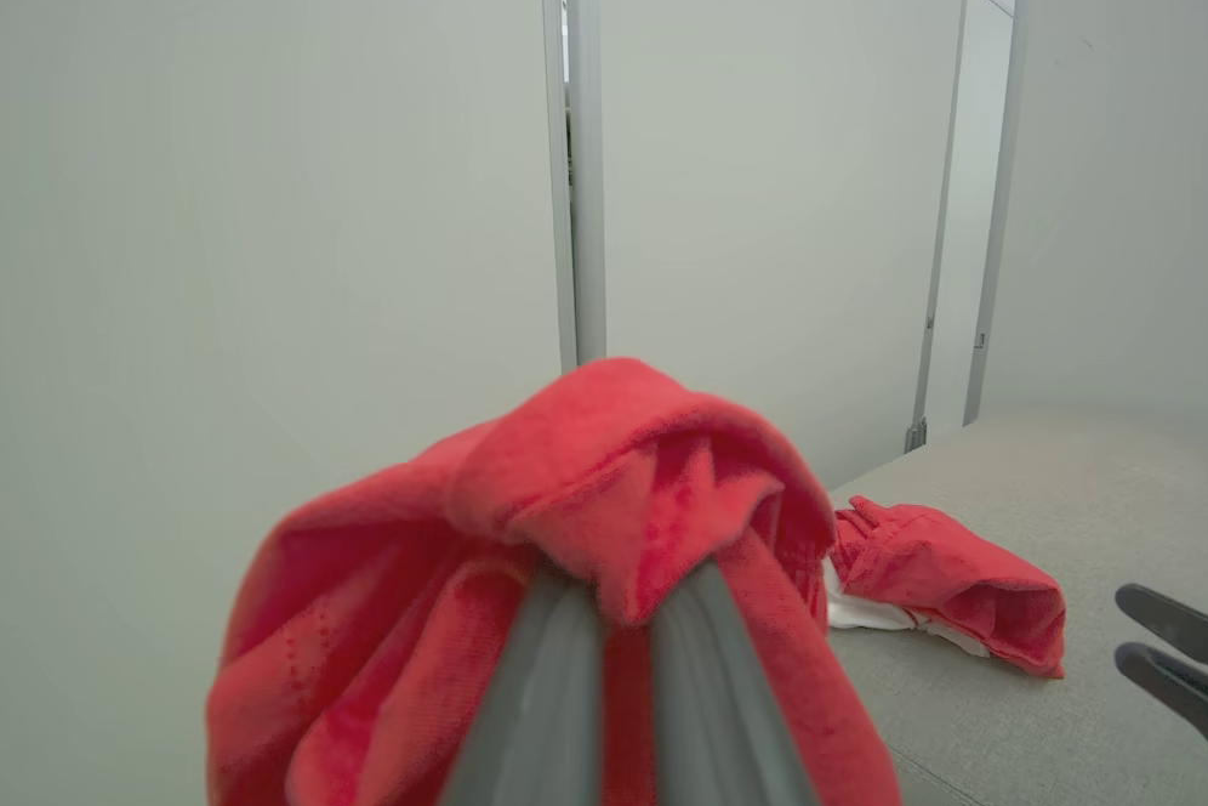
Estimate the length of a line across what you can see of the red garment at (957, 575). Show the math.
True size ≈ 7.2 cm
Endpoints: (939, 619), (975, 536)
Size in pixels = √((975 - 939)² + (619 - 536)²) = 90 px
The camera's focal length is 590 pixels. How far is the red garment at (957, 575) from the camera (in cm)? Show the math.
Distance from the camera = focal length × true size / size in pixels = 590 × 7.2 / 90 = 47.2 cm
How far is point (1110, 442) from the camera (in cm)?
93.3
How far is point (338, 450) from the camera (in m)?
0.59
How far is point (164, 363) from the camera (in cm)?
48.1
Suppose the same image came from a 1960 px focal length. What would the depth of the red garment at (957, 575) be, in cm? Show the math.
Distance from the camera = focal length × true size / size in pixels = 1960 × 7.2 / 90 = 156.8 cm
